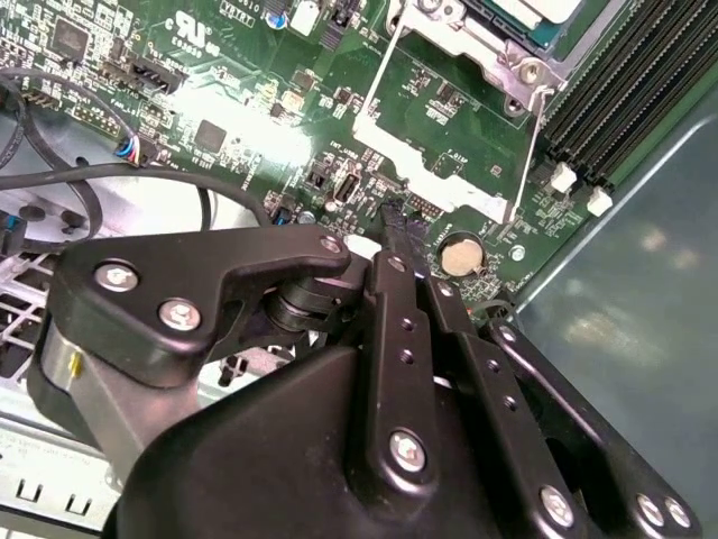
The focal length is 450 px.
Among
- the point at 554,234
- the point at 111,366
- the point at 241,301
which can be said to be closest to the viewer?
the point at 111,366

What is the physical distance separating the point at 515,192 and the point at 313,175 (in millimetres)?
89

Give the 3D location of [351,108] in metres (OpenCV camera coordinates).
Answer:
(-0.002, -0.063, 0.178)

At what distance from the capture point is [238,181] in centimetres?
19.4

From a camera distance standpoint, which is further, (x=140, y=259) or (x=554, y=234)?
(x=554, y=234)

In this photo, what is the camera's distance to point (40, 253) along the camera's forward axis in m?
0.20

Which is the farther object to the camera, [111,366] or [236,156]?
[236,156]

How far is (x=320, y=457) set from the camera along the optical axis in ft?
0.21

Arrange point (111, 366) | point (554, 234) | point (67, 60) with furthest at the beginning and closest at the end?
1. point (554, 234)
2. point (67, 60)
3. point (111, 366)

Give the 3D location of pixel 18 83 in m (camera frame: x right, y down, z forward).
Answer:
(-0.132, -0.071, 0.171)

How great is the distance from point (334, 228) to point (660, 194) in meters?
0.14

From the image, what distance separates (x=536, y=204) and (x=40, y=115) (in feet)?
0.72

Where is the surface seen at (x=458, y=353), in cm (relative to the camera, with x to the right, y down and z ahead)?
(2.2, 1.9, 9.8)

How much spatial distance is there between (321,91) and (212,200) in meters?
0.08

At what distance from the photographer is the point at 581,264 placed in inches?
7.81

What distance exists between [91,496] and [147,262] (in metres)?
0.15

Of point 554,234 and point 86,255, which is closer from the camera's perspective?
point 86,255

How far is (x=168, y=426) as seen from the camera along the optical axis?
6.5cm

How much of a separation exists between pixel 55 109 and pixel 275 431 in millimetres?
180

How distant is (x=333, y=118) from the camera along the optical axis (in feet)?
0.59

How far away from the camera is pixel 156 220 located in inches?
8.59

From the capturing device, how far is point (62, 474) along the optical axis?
16.8 cm

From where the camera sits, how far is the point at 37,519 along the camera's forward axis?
182mm
